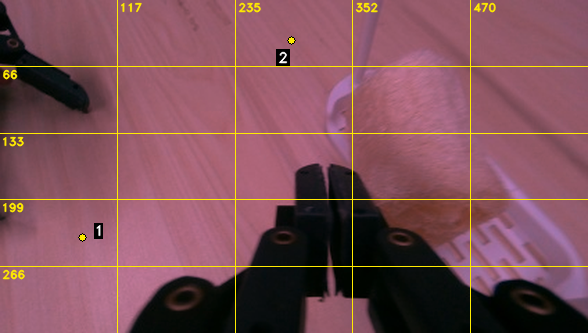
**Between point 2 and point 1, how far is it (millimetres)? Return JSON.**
{"answer_mm": 198}

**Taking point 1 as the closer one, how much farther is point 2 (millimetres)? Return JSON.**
{"answer_mm": 71}

